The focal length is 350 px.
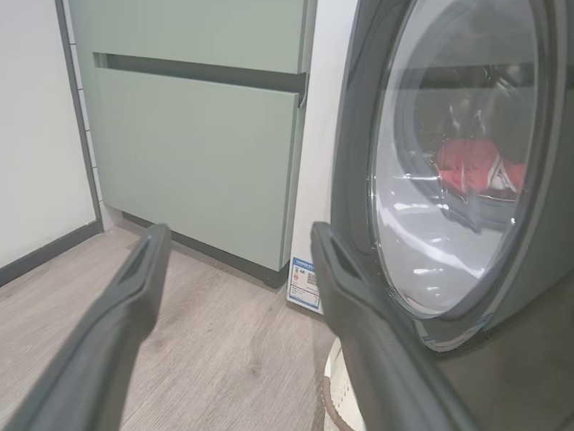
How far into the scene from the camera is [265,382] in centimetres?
66.7

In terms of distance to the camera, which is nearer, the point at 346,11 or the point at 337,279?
the point at 337,279

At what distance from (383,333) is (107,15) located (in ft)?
2.927

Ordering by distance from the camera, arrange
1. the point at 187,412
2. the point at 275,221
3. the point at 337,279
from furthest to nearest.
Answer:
1. the point at 275,221
2. the point at 187,412
3. the point at 337,279

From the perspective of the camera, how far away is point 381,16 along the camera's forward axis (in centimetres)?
45.4

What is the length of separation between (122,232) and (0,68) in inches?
21.71

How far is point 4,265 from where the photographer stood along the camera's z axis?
0.817 m

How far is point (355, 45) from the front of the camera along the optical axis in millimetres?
489

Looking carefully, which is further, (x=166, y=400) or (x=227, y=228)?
(x=227, y=228)

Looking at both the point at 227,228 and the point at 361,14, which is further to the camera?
the point at 227,228

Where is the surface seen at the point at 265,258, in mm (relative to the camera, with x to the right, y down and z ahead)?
(-50, 99, 811)

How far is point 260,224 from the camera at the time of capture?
77.2cm

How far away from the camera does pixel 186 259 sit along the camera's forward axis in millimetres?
980

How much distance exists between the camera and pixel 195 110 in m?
0.726

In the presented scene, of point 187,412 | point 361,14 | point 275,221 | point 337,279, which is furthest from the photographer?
point 275,221

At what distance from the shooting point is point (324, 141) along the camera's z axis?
0.612 m

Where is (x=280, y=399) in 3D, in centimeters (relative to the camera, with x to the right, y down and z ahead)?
(-1.3, 33.4, 63.8)

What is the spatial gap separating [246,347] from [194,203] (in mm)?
354

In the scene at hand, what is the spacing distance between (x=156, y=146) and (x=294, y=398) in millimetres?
623

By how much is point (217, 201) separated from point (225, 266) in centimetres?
23.6

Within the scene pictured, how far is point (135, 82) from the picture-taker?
0.769 meters

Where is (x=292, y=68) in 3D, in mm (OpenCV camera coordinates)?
(8, -247, 596)

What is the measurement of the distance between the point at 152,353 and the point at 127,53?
0.644 meters
